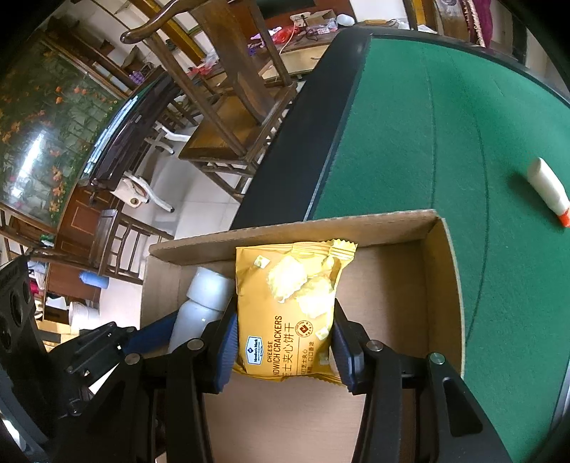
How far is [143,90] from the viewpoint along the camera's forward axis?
101.0 cm

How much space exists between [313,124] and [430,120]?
0.116m

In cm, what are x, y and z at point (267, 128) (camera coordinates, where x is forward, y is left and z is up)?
(65.1, 4.8, 38.9)

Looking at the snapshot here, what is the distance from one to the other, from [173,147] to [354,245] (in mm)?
2341

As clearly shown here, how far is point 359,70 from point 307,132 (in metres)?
0.131

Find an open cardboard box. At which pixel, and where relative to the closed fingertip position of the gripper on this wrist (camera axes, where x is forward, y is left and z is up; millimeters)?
(441,285), offset (-40, -81, 16)

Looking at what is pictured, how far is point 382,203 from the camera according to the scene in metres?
0.142

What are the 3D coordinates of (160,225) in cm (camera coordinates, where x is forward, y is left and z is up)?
(153.7, 95.5, 15.2)

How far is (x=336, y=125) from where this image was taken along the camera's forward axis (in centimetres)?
17.8

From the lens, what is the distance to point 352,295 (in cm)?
12.4

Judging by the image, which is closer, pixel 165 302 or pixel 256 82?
pixel 165 302

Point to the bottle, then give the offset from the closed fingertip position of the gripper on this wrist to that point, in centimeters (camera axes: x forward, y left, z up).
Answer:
(203, 305), offset (-0.7, 4.8, 0.0)

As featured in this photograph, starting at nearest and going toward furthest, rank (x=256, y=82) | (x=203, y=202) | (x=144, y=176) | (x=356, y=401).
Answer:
(x=356, y=401) → (x=256, y=82) → (x=203, y=202) → (x=144, y=176)

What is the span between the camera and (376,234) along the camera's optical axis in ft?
0.361

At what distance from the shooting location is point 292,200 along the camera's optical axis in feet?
0.565

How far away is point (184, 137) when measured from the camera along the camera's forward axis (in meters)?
1.401

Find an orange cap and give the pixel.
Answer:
(564, 218)

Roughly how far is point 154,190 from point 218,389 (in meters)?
2.165

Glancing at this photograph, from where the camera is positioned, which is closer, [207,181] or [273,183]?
[273,183]

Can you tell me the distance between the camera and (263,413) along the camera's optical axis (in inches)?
4.57
